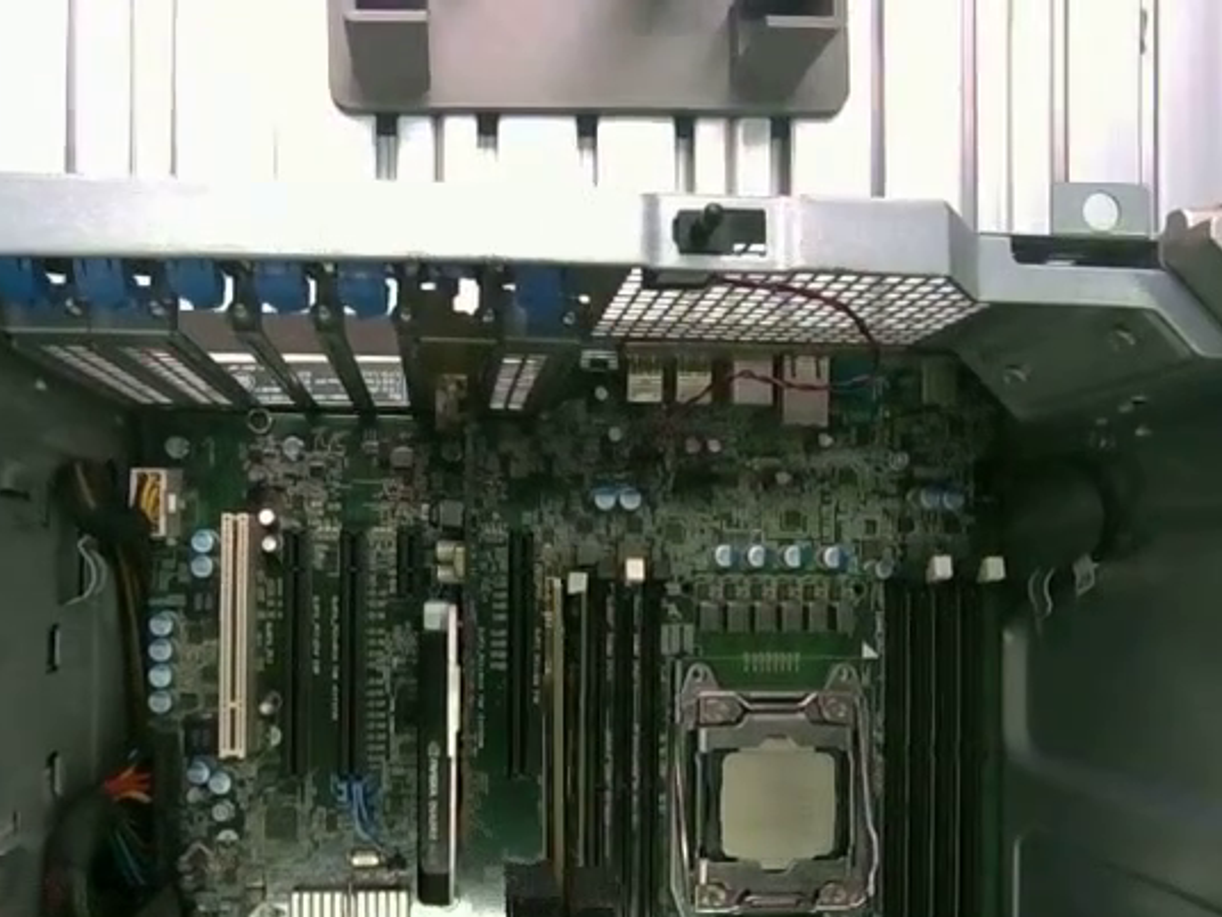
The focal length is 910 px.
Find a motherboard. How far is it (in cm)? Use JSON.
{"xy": [646, 637], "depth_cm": 33.7}
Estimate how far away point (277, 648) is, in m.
0.33
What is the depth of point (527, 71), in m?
0.35
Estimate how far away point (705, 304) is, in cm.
26.3
